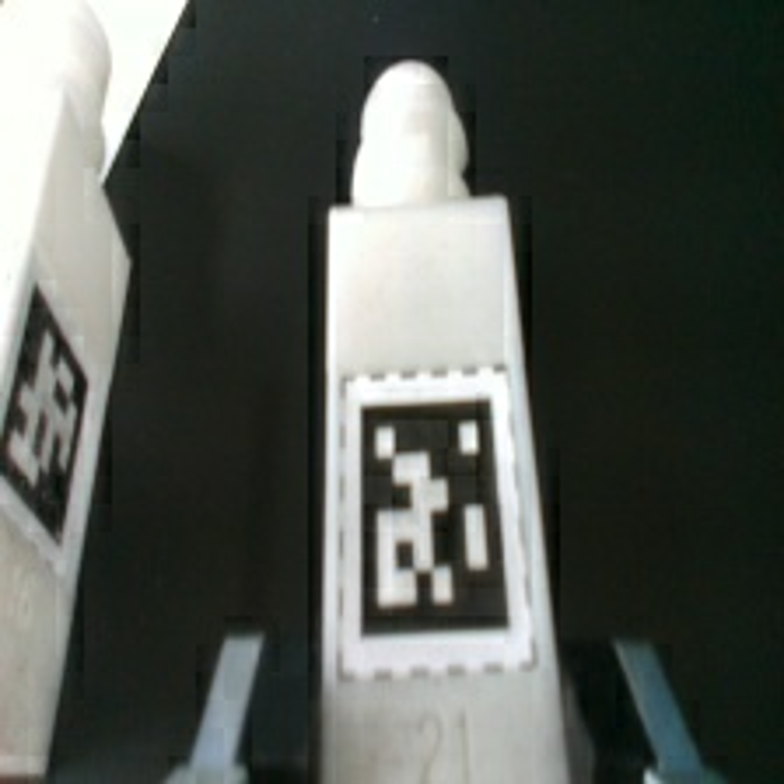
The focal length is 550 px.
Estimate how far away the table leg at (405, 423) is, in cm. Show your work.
True size ≈ 3.0 cm
Edges: (327, 423), (530, 423)
Apparent size = 530 - 327 = 203 px
Distance = focal length * true size / apparent size = 550 * 3.0 / 203 = 8.1 cm
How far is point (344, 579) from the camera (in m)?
0.074
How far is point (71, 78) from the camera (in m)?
0.113
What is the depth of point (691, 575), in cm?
10.4
